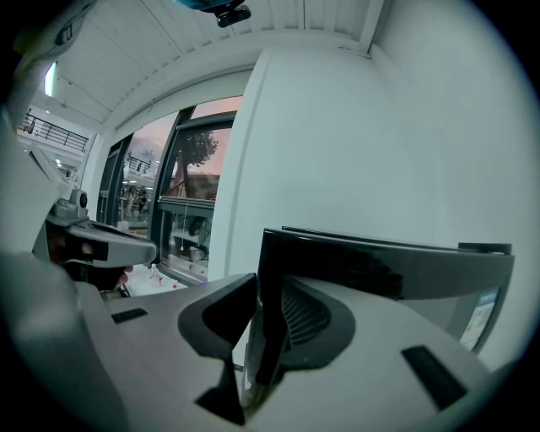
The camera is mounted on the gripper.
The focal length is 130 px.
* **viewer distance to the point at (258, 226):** 546 millimeters
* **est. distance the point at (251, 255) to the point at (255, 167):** 400 millimeters
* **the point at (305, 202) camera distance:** 512 millimeters
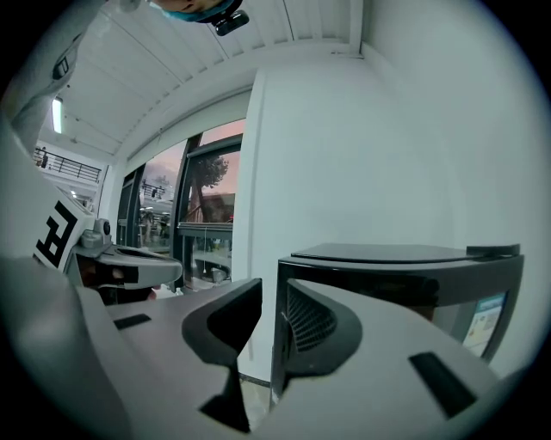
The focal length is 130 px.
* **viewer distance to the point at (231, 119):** 1002 millimeters
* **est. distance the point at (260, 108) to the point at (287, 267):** 961 millimeters
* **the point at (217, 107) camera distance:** 1095 millimeters
